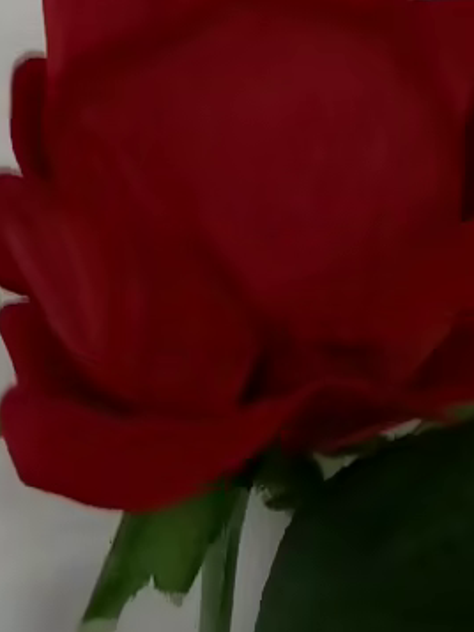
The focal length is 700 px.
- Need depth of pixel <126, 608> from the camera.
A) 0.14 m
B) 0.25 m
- A
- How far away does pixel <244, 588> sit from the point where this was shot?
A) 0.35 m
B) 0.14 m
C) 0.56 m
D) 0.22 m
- B
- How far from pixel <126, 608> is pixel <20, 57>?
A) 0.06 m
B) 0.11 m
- B
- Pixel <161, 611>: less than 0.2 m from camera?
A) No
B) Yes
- B
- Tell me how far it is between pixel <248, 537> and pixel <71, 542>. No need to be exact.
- 0.03 m.
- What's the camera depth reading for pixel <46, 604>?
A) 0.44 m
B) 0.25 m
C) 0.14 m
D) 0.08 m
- C
